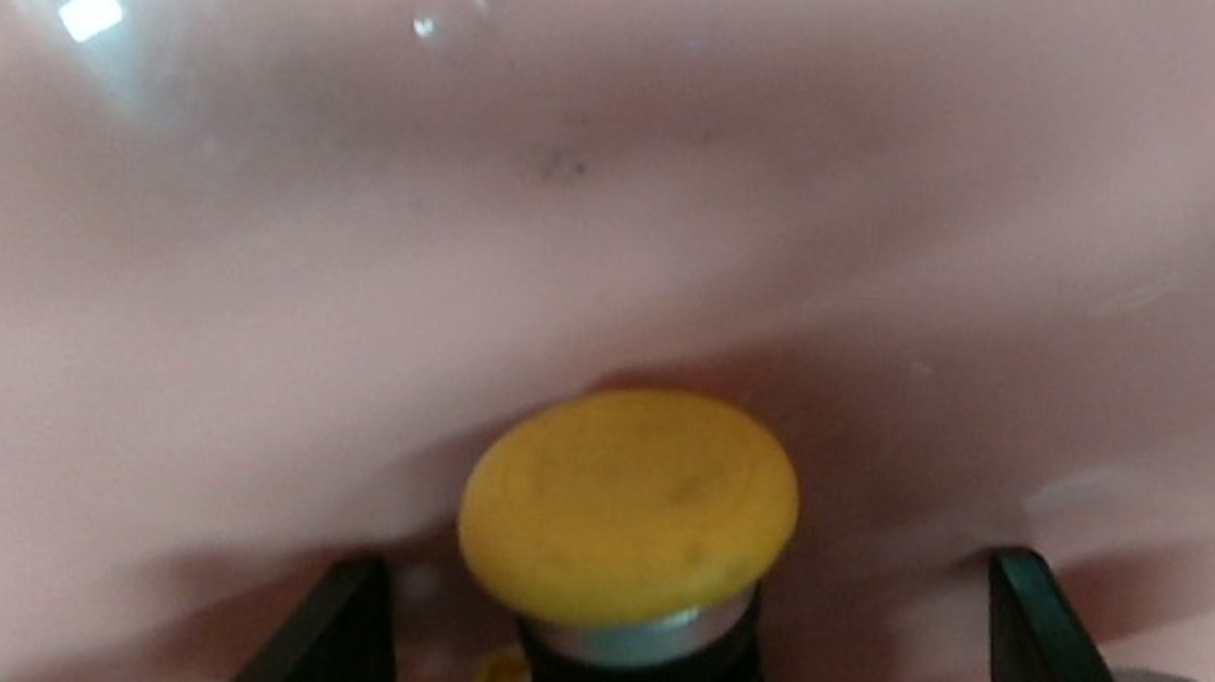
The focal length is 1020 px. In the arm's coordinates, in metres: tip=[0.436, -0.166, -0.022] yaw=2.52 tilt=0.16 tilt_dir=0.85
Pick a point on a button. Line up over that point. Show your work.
Button: pixel (628, 496)
Going straight down, the gripper lands at: (693, 575)
Gap right in the image ≈ -0.004 m
Gap up in the image ≈ 0.034 m
Image right, in the arm's axes = (cos(yaw), sin(yaw)) = (cos(2.52), sin(2.52)) = (-0.813, 0.582)
Image up, in the arm's axes = (-sin(yaw), cos(yaw)) = (-0.582, -0.813)
Move = gap right * image right + gap up * image up = -0.004 * (-0.813, 0.582) + 0.034 * (-0.582, -0.813) = (-0.017, -0.030) m
Target = tip + move = (0.436, -0.166) + (-0.017, -0.030) = (0.419, -0.196) m
Distance to move = sqrt((-0.017)^2 + (-0.030)^2) = 0.034 m
Already lined up (within 0.02 m)? 0.034 >= 0.02, so no
